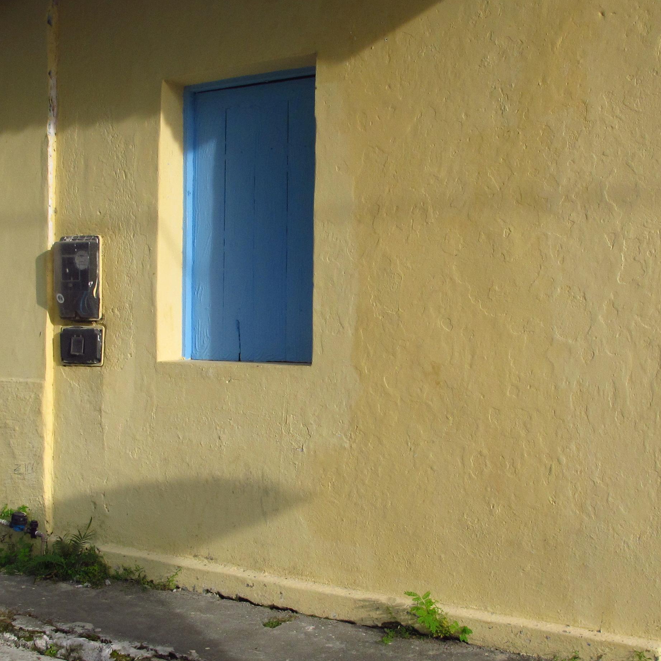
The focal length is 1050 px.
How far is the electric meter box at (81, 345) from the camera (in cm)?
566.0
